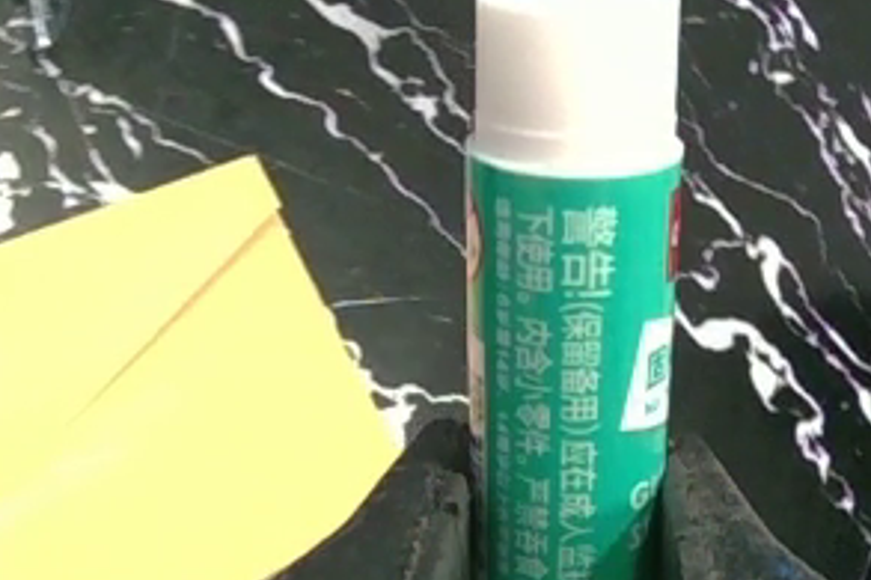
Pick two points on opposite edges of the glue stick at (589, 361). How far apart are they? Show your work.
Actual span ≈ 1.8 cm
Edge pixels: (468, 361), (670, 361)
Span in pixels = 670 − 468 = 202 px
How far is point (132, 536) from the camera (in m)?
0.33
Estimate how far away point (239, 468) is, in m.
0.35
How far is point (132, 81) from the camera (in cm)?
36.7
